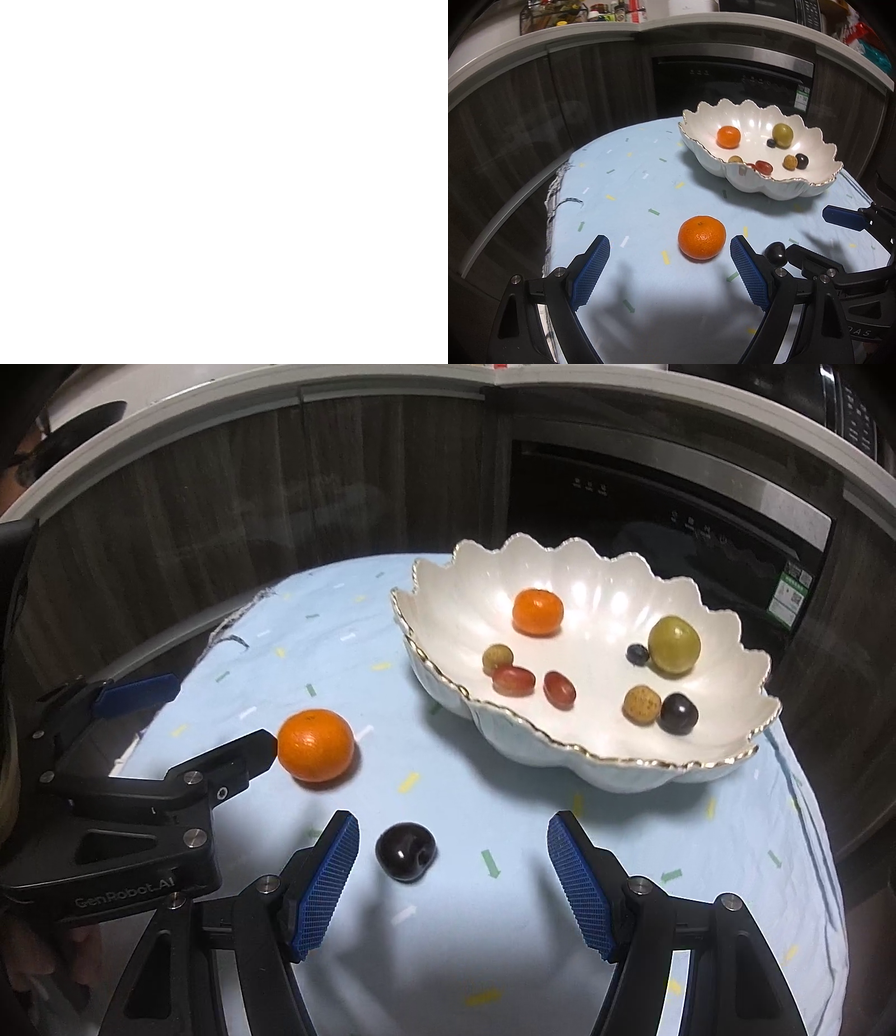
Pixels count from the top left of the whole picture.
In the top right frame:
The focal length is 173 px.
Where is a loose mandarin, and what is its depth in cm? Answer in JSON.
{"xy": [701, 237], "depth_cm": 14.7}
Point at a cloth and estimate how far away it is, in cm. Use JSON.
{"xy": [627, 179], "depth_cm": 25.9}
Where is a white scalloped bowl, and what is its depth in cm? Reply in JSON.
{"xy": [784, 184], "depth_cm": 15.0}
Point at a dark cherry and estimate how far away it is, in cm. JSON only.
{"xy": [775, 252], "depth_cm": 13.9}
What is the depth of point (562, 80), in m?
0.334
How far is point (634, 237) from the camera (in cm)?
18.6
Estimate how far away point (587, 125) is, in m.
0.483
